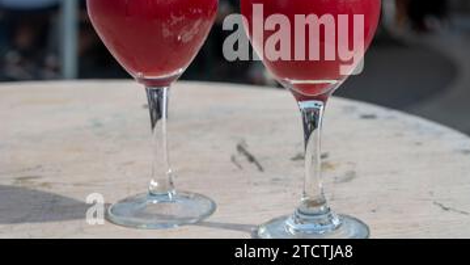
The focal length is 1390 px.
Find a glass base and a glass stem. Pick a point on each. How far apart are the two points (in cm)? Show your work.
Glass base: at (313, 232), depth ~ 82.2 cm
Glass stem: at (313, 184), depth ~ 82.4 cm
Gap in the image plane ~ 2.8 cm
Depth gap = 82.4 - 82.2 = 0.2 cm
Distance = sqrt(gap in the image plane**2 + depth gap**2) = sqrt(2.8**2 + 0.2**2) = 2.8 cm
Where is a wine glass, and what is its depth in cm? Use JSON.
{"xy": [312, 49], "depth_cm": 81.7}
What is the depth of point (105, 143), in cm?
100.2
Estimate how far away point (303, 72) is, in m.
0.822
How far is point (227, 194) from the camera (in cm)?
89.2
